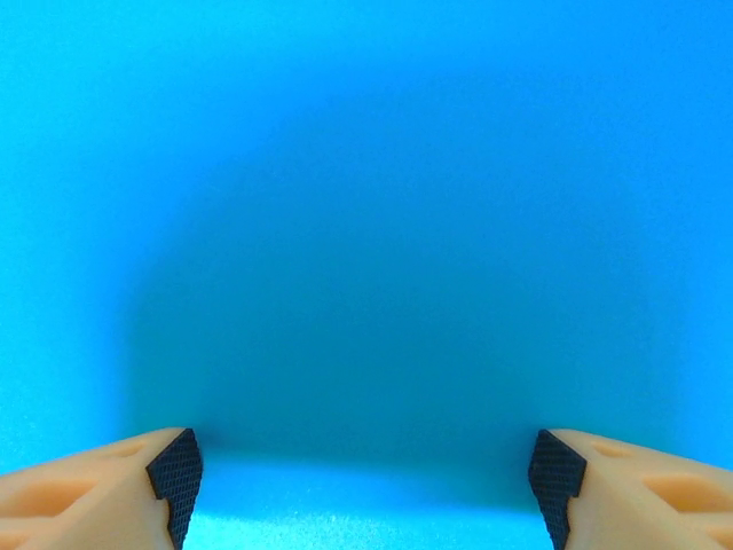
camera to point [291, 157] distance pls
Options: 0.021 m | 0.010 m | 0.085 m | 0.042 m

0.085 m

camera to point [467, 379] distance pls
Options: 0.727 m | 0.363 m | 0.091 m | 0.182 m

0.091 m

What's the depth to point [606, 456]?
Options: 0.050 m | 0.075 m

0.075 m

